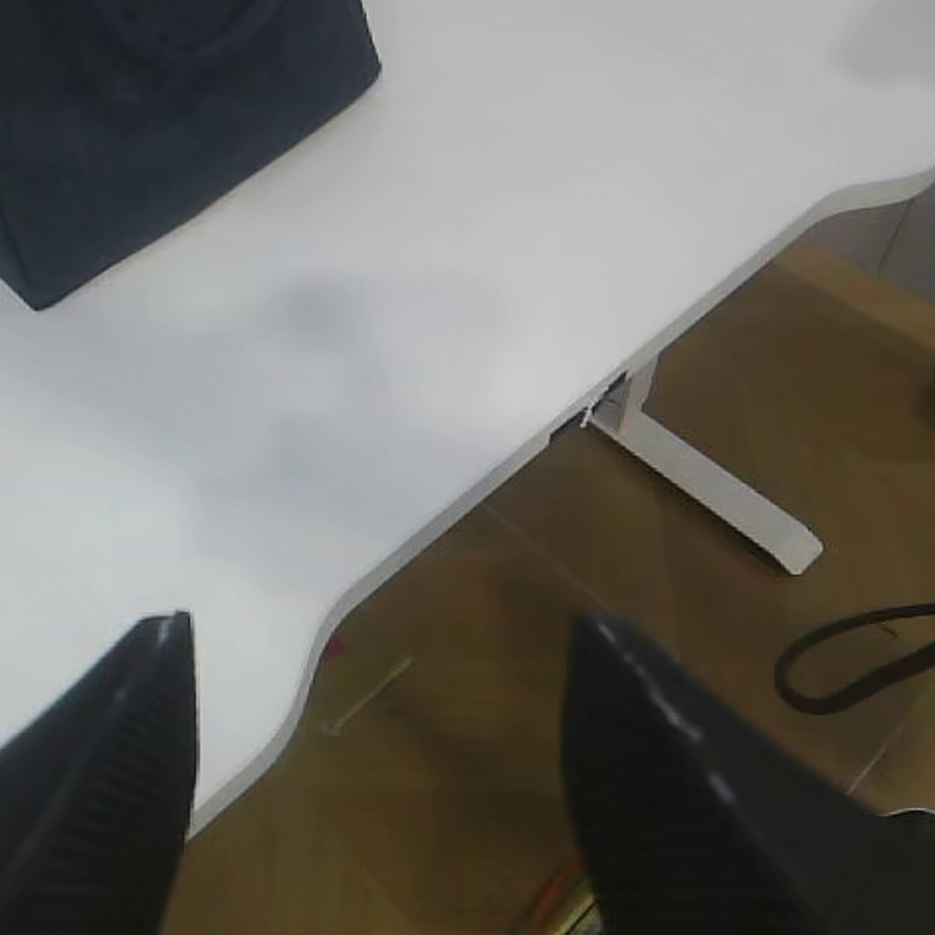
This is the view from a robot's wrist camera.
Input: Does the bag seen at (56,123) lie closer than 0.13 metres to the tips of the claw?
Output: No
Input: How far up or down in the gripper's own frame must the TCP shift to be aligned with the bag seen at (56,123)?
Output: Up 0.054 metres
